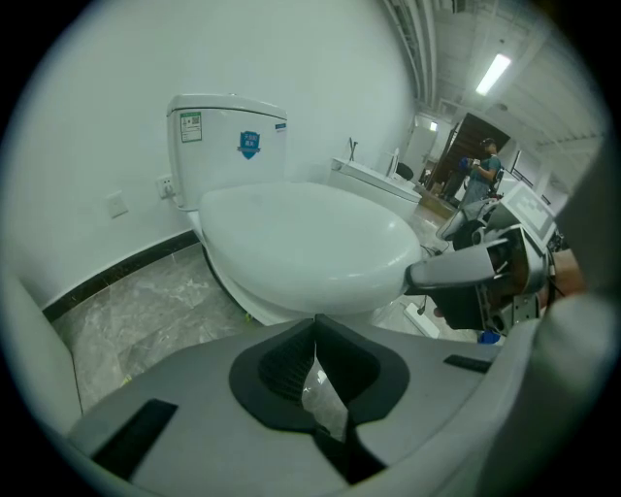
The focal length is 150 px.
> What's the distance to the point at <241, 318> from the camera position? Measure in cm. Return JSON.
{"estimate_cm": 50.0}
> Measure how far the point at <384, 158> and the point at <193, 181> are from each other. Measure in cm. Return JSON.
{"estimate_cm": 193.1}
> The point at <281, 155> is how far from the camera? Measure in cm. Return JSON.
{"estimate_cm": 44.2}
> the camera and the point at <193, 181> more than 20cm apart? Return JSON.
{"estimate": true}
